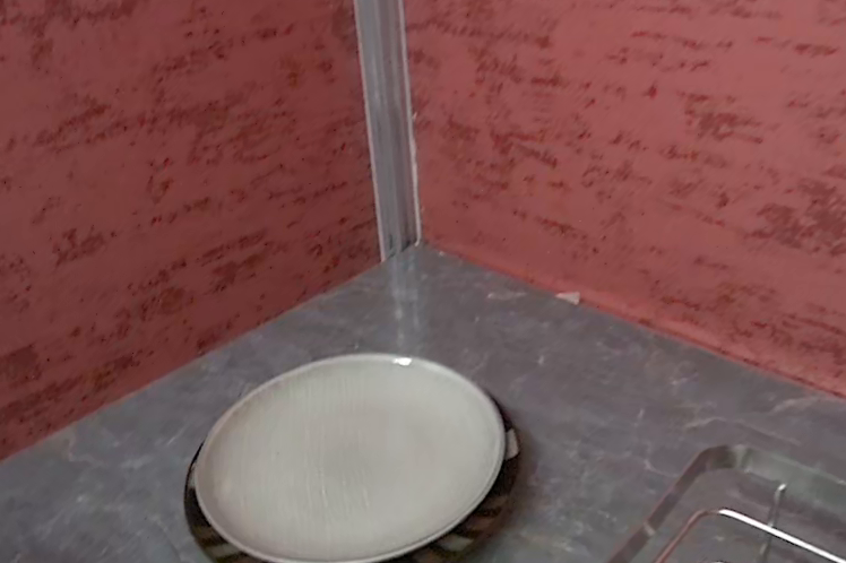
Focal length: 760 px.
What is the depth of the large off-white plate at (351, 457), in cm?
49.9
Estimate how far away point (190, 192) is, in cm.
69.1
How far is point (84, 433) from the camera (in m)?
0.605
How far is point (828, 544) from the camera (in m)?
0.458
